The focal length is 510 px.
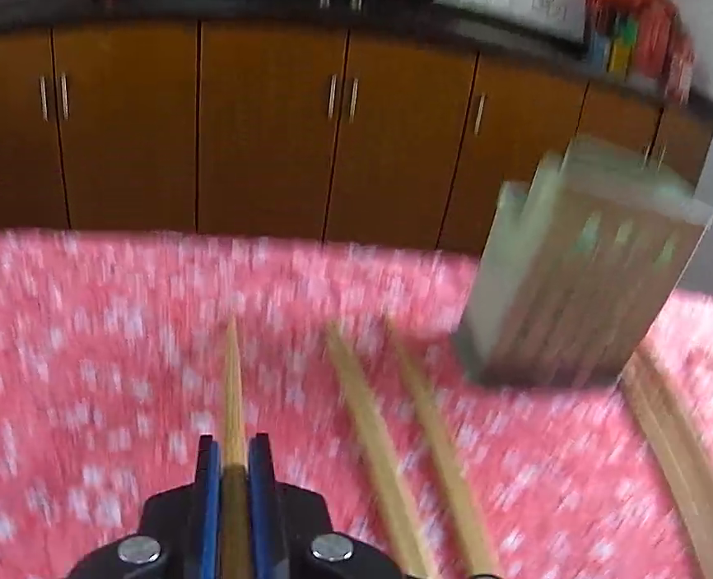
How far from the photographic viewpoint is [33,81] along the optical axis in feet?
3.401

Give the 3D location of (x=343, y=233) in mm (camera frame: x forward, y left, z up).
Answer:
(1543, 36, 169)

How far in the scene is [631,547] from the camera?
0.732ft

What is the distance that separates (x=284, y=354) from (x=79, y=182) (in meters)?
1.230

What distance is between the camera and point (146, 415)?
0.766 ft

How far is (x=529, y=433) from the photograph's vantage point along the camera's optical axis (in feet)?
0.924

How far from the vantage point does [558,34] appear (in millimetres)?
1858

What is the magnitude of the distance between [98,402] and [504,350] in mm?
230

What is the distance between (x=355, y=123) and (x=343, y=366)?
3.827 feet

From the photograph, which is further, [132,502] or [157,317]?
[157,317]

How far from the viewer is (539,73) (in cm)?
136.8

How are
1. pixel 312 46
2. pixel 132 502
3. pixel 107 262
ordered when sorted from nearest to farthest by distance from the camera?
1. pixel 132 502
2. pixel 107 262
3. pixel 312 46

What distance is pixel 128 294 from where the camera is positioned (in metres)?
0.310

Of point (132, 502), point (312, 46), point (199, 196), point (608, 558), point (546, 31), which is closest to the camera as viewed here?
point (132, 502)

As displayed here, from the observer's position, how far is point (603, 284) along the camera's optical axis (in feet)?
0.887

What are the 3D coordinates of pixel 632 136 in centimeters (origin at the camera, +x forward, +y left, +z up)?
(154.7, -100.7, 54.1)

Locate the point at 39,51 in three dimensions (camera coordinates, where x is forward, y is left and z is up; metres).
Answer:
(0.999, 0.759, 0.637)

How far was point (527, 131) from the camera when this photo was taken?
146.9 cm

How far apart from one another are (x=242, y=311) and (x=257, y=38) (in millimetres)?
1070

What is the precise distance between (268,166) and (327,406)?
1189 mm

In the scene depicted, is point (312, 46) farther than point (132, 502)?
Yes

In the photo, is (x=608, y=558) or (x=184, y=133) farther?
(x=184, y=133)

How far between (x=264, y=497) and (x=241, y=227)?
1.419 metres
